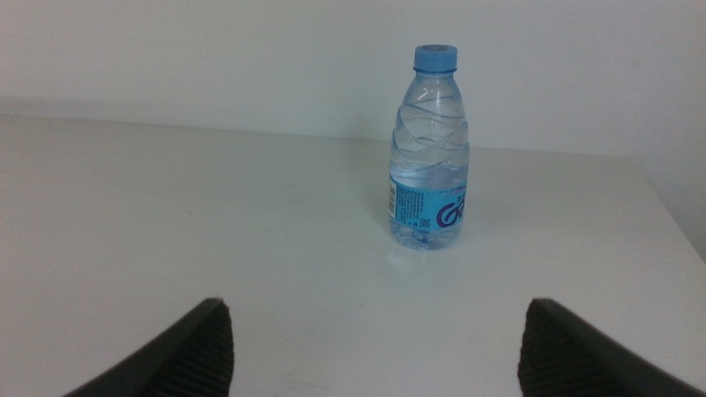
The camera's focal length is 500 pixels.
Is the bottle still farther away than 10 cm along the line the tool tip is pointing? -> yes
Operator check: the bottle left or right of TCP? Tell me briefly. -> The side of the gripper that the bottle is on is the right.
